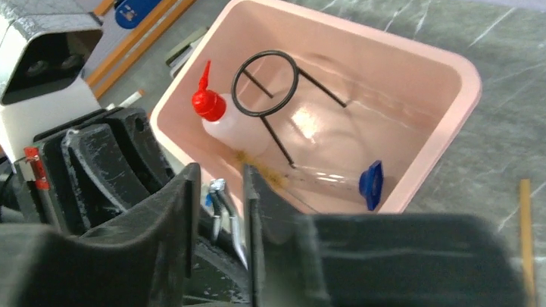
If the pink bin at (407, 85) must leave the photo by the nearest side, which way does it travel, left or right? right
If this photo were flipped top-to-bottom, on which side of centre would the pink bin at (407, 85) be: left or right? right
